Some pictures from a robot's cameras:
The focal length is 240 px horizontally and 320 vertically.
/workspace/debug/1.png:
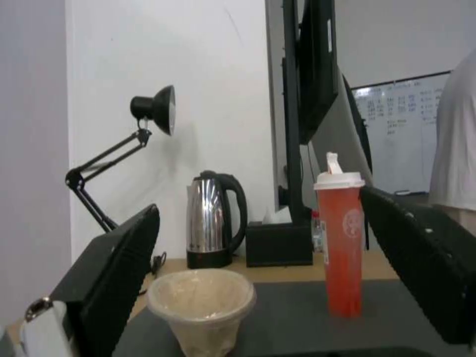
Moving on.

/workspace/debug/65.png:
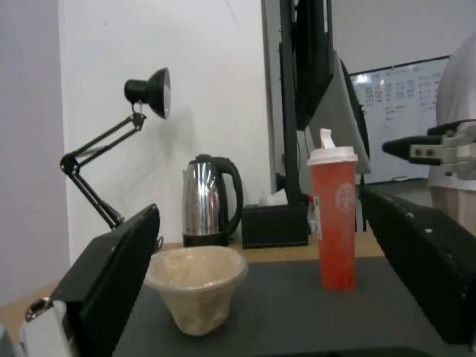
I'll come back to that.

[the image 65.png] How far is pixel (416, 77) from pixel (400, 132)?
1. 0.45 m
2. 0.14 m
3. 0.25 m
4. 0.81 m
1.
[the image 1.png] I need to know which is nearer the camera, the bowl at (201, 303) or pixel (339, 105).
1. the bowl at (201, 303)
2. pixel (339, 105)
1.
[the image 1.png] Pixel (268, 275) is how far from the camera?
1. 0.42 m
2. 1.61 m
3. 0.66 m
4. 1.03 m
3.
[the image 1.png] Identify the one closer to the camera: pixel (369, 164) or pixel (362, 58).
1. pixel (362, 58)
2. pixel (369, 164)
2.
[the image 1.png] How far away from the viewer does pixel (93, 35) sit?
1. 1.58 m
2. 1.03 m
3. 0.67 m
2.
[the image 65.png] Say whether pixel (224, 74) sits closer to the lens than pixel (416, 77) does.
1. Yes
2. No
1.
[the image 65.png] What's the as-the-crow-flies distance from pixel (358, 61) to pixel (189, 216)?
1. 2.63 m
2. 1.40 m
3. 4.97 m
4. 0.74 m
1.
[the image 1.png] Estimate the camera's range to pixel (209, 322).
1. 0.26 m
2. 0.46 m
1.
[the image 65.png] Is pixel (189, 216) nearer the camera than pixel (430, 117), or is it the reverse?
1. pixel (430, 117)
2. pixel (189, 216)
2.
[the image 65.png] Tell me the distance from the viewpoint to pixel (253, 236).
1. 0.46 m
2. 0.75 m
2.
